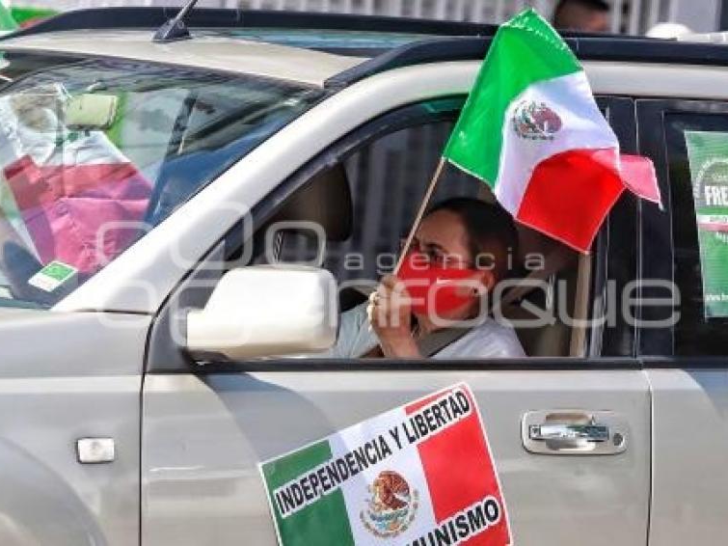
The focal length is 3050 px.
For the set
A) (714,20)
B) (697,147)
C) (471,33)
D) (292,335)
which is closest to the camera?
(292,335)

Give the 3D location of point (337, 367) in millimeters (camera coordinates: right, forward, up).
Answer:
(-51, 6024, -185)

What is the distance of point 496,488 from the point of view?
19.9ft

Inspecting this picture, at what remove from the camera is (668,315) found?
21.5 ft

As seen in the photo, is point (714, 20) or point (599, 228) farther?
point (714, 20)

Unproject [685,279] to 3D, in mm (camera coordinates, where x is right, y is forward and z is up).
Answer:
(693, 6589, -14)

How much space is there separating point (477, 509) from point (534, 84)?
94 centimetres

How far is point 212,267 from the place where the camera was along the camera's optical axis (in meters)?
5.85

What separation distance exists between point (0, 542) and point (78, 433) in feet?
0.89

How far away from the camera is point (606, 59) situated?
6734 millimetres

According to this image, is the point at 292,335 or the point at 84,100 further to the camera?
the point at 84,100

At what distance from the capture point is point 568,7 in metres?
12.6

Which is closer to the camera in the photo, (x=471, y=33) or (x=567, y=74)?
(x=567, y=74)

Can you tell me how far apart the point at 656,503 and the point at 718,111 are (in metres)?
1.00

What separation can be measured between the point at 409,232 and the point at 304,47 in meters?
0.98

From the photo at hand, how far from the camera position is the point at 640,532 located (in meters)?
6.26

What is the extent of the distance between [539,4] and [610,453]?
41.4 feet

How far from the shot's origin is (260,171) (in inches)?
234

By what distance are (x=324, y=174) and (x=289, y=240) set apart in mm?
1536

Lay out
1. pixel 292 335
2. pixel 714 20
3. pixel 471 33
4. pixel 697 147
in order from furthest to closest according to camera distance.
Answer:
1. pixel 714 20
2. pixel 471 33
3. pixel 697 147
4. pixel 292 335

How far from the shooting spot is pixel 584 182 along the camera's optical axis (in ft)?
21.1

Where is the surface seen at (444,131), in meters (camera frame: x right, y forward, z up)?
(0.20, 7.40, 0.34)

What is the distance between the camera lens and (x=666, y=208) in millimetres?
6585
